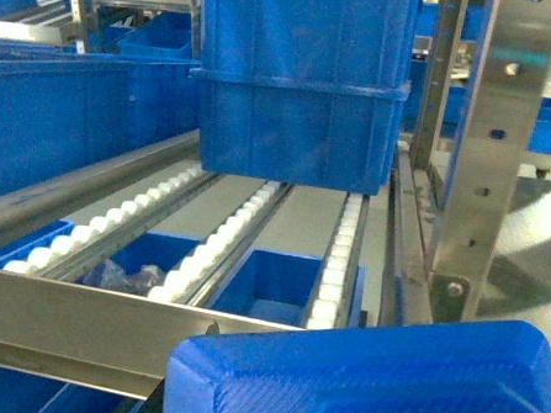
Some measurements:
(1) Determine the additional camera distance of the surface at (398, 189) over the surface at (469, 131). Give it in centimetres. Leave out the unit.
Solution: 40.6
(2) Estimate the real-world distance between the roller rails at (244, 217) and the surface at (469, 131). Give it in centimetres. Leave out the unit.
Solution: 35.4
(3) Which object, the surface at (164, 126) or the roller rails at (244, 217), has more distance to the camera?
Solution: surface at (164, 126)
(4) Distance of the surface at (494, 371) from the lens in centimetres? Leave out the unit.
Solution: 6.3
(5) What's the camera depth reading for the surface at (37, 255) in centimetres? Leave out the unit.
Solution: 52.5
(6) Which has the larger depth value, the surface at (147, 305) or the surface at (77, 153)?
Solution: surface at (77, 153)
